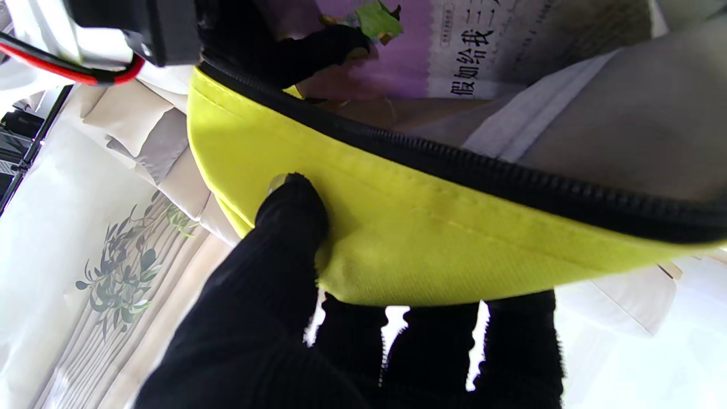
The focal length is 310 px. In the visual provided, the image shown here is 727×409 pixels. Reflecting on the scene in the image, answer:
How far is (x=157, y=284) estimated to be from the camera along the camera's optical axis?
2.242 feet

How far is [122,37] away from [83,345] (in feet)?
2.801

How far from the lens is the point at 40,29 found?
11.8 centimetres

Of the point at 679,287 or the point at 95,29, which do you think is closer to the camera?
the point at 95,29

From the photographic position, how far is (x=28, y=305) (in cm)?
76.6

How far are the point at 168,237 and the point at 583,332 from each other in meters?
0.824

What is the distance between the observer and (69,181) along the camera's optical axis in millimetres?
817

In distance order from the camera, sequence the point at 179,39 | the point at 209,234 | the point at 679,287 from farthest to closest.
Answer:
the point at 209,234 > the point at 679,287 > the point at 179,39

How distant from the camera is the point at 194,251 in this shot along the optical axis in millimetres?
676

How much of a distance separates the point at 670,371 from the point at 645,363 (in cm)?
3.3

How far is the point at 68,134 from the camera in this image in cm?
84.3

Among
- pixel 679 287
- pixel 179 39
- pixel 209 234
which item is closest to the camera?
pixel 179 39

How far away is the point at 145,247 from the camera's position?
72.0cm

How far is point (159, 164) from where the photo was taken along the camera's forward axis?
2.619ft

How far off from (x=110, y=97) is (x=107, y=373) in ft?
2.311

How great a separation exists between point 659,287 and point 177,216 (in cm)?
91.5

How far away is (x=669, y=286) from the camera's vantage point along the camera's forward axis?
1.525ft

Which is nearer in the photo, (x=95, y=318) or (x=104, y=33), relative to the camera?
(x=104, y=33)

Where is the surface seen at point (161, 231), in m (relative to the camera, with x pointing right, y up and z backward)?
(-0.434, -0.048, -0.721)

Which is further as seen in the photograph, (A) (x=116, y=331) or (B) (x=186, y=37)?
(A) (x=116, y=331)

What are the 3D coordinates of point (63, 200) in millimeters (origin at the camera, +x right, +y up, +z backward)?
(-748, 26, -808)

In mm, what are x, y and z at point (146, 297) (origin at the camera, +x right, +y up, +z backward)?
(-445, -193, -683)

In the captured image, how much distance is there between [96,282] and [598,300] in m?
1.025
